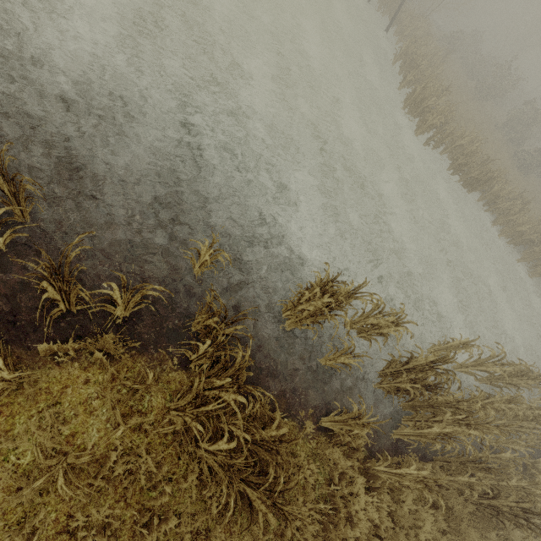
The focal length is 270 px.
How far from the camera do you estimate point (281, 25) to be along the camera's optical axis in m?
13.1

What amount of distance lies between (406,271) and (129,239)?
29.2 feet

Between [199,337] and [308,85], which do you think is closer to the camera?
[199,337]

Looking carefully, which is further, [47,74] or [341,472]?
[47,74]

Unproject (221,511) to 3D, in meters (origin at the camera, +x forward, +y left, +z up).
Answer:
(3.82, 0.69, -3.41)

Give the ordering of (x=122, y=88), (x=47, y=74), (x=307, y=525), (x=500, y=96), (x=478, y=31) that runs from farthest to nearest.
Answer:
(x=478, y=31), (x=500, y=96), (x=122, y=88), (x=47, y=74), (x=307, y=525)

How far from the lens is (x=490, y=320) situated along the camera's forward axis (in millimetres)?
11508

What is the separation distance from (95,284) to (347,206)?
26.3 feet

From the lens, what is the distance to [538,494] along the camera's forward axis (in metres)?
6.16

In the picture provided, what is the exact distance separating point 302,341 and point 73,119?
679 centimetres

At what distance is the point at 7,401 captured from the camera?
350cm

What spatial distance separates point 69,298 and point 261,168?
19.8ft

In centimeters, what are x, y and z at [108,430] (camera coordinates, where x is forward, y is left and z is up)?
(388, 232, -230)

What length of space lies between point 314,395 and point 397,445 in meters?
2.56

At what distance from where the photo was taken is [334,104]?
12.4 meters

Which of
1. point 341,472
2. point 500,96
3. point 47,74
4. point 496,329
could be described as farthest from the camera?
point 500,96

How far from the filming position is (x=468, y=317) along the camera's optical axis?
10695 millimetres

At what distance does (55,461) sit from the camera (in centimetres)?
310

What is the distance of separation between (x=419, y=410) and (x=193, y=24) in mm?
13608

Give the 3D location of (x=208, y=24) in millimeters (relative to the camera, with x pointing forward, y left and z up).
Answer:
(9789, 2248, 8917)

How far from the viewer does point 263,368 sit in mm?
5453

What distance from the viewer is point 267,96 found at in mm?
9828

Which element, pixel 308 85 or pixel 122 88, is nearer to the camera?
pixel 122 88
